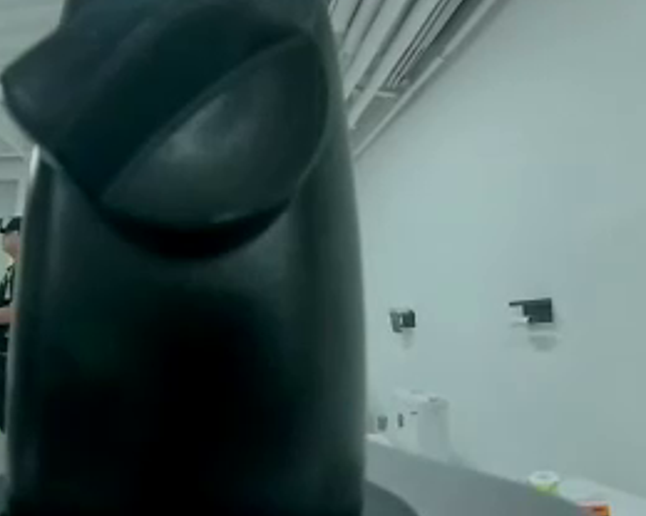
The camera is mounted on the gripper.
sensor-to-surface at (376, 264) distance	3.07 metres.
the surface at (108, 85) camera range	0.06 metres.
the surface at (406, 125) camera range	2.57 metres.
